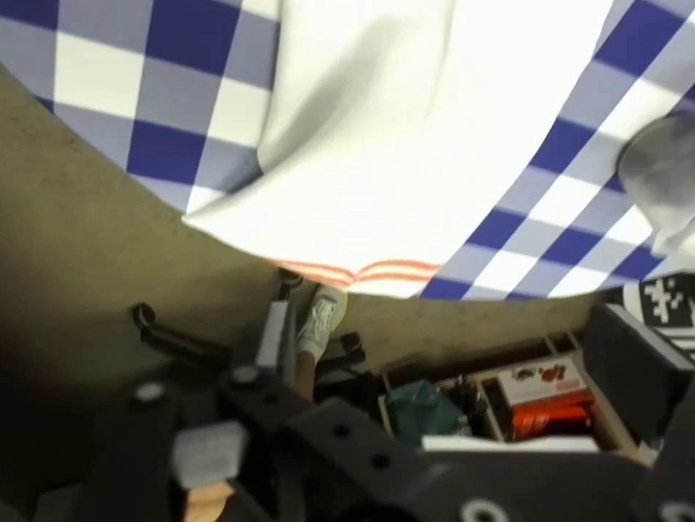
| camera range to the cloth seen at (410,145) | 37.5 cm |
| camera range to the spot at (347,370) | 176.2 cm |
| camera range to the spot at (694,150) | 36.2 cm |
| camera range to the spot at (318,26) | 30.6 cm |
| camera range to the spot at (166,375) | 185.0 cm |
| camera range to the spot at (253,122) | 34.8 cm |
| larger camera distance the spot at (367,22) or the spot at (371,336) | the spot at (371,336) |
